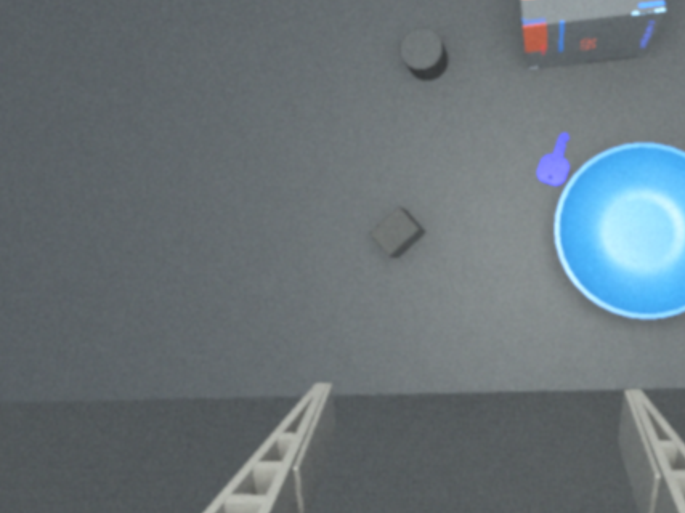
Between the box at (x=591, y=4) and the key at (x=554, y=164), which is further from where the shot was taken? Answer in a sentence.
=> Of the key at (x=554, y=164) and the box at (x=591, y=4), the one with the larger depth is the key.
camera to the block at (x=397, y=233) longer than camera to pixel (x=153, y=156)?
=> no
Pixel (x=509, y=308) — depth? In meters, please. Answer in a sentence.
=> Pixel (x=509, y=308) is at a depth of 0.473 m.
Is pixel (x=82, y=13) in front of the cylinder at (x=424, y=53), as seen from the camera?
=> no
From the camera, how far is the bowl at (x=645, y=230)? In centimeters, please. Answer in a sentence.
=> From the lens, the bowl at (x=645, y=230) is about 43.2 cm away.
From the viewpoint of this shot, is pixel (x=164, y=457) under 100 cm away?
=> no
